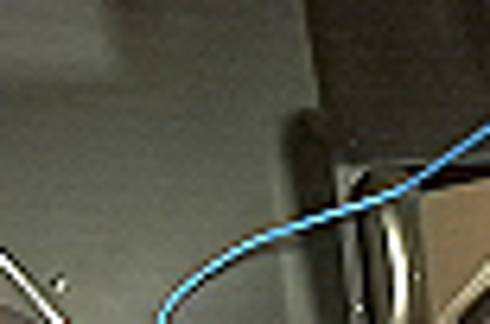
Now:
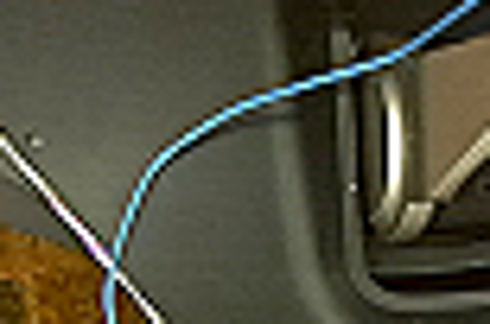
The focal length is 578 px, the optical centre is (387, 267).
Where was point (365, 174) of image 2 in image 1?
[372, 297]
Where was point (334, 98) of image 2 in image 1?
[340, 228]
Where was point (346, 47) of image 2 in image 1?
[348, 176]
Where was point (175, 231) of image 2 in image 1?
out of view
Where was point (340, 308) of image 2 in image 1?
out of view
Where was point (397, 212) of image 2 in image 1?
out of view
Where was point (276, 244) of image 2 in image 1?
out of view
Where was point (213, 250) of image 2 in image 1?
out of view
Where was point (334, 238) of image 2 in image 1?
out of view
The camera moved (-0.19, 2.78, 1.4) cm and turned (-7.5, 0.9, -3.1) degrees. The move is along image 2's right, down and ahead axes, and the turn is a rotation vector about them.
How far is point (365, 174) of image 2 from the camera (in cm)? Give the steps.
In image 1: (372, 297)
Lens distortion: small
Without the rotation = (372, 297) rotated by (7.5, -0.9, 3.1) degrees = (363, 220)
Shift in y = 220 - 174 = 46 px
Pixels from centre = 220 - 267 = -47 px
Depth = (focal length * move down - pixels from centre * move ahead) / shift = (578 * 2.78 - (-47) * 1.4) / 46 = (1606.84 - (-65.8)) / 46 = 1672.64 / 46 = 36.4 cm
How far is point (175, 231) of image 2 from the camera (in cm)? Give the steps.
In image 1: out of view, so can't triangulate
Depth ~ 36.2 cm
